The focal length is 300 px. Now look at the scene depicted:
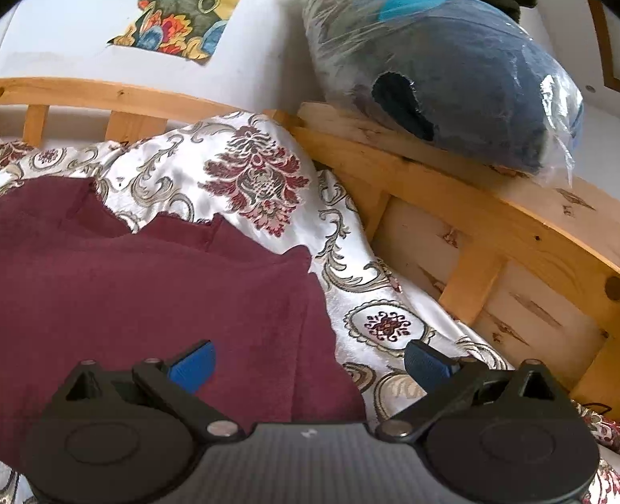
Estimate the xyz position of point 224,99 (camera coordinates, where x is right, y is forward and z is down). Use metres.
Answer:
(-0.192, 0.594, -0.350)

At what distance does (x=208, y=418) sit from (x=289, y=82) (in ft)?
2.452

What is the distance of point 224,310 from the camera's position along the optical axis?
8.20 inches

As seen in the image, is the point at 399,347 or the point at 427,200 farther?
the point at 427,200

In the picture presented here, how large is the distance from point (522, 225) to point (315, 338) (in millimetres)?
239

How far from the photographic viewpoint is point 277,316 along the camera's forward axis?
0.197m

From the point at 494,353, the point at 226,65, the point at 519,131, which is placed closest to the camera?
the point at 519,131

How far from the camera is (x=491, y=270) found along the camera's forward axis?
27.5cm

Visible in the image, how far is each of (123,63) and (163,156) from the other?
1.014ft

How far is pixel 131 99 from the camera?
0.435 metres

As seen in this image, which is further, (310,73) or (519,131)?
(310,73)

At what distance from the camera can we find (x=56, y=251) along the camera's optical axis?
20.0 centimetres

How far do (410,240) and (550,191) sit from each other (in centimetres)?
20.2

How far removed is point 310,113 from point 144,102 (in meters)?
0.351

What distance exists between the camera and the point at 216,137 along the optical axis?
431mm

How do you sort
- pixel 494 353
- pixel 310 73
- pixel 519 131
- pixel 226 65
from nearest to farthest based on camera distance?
1. pixel 519 131
2. pixel 494 353
3. pixel 226 65
4. pixel 310 73

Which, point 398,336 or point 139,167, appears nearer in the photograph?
point 398,336

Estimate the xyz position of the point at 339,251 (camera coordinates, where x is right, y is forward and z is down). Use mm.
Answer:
(37, 366, -1)

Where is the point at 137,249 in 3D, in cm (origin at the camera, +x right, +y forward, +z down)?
(-16.5, 25.1, -0.5)

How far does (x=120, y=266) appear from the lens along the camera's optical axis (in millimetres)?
221

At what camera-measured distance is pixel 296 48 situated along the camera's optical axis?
0.609 m

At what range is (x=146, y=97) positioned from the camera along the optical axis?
45.0cm

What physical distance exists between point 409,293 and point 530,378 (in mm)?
271
